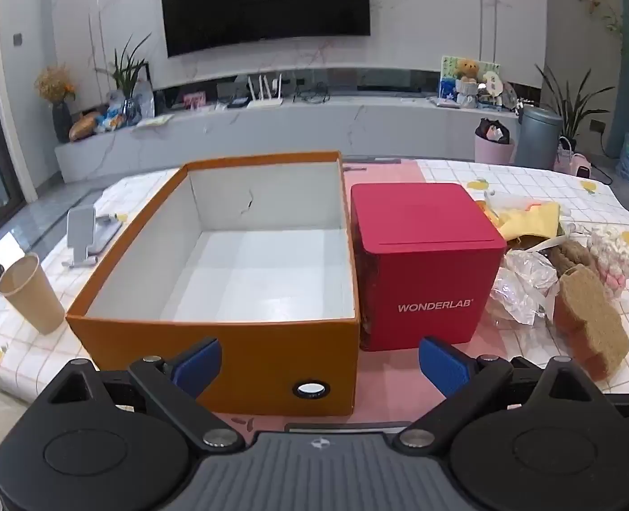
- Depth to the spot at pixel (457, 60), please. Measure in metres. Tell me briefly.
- The spot at pixel (457, 60) sits about 1.61 m away.
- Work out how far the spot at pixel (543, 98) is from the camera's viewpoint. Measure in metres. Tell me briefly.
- I'd estimate 1.67 m.
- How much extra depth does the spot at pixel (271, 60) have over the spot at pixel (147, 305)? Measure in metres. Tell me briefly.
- 1.40 m more distance.
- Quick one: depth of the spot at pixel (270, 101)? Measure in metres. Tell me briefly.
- It's about 1.76 m away.
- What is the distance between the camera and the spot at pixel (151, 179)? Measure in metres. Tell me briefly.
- 0.68 m.
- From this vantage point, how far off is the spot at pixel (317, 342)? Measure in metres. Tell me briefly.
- 0.20 m from the camera.
